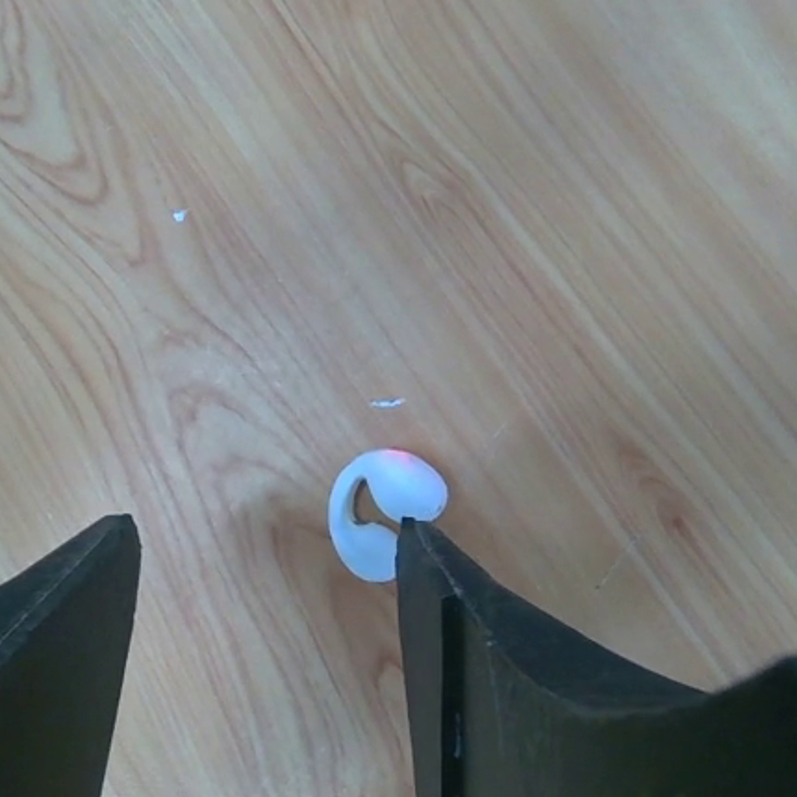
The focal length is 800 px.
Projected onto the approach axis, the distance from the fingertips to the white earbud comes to 2 centimeters.
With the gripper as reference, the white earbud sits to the right.
